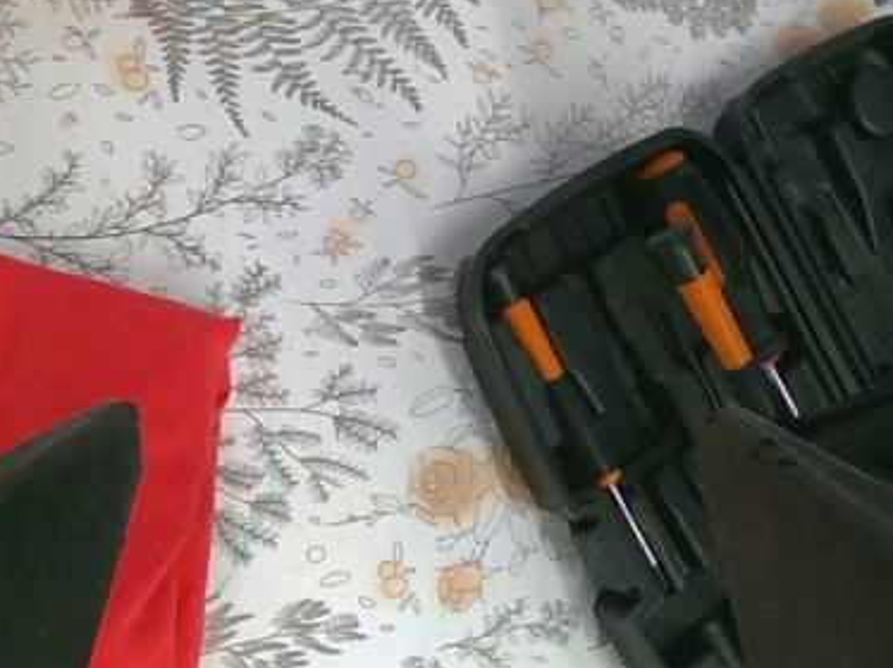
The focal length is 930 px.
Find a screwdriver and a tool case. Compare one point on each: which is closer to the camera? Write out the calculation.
Screwdriver: pixel (564, 390), depth ~ 34.7 cm
Tool case: pixel (860, 232), depth ~ 43.7 cm
Comparison: 34.7 < 43.7
Closer: screwdriver
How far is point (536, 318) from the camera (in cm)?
34.8
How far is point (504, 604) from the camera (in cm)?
35.3
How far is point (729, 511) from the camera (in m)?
0.137
